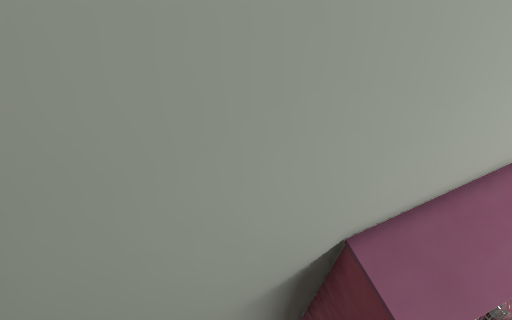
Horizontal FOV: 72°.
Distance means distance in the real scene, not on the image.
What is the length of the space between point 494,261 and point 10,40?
72.6 centimetres

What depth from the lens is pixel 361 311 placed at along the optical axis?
2.249ft

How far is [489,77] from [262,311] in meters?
0.718

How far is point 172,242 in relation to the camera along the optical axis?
352 mm

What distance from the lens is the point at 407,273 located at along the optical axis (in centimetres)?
60.0

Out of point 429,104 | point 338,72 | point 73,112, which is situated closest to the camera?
point 73,112

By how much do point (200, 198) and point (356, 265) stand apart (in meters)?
0.422

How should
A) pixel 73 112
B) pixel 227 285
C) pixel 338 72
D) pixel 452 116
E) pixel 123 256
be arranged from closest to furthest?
pixel 73 112 → pixel 338 72 → pixel 123 256 → pixel 452 116 → pixel 227 285

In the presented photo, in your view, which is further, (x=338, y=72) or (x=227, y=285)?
(x=227, y=285)

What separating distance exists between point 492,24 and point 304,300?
35.30 inches

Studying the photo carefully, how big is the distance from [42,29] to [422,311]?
24.57 inches

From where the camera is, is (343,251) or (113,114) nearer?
(113,114)

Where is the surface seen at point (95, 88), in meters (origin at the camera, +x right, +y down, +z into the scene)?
(-0.080, -0.036, 0.177)

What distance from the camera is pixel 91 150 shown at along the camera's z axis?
209 millimetres

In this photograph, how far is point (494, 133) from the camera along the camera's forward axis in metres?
0.523

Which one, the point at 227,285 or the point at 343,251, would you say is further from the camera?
the point at 343,251

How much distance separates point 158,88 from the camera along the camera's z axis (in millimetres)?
193

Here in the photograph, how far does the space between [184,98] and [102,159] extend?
0.064 meters

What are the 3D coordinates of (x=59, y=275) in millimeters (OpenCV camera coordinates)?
(-170, 100, 309)

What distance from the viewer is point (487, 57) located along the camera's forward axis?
0.326 m

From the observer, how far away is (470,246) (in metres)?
0.626

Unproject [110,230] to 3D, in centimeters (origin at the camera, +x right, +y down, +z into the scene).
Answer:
(-11.7, 5.7, 28.6)

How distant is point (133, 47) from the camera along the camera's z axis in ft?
0.551
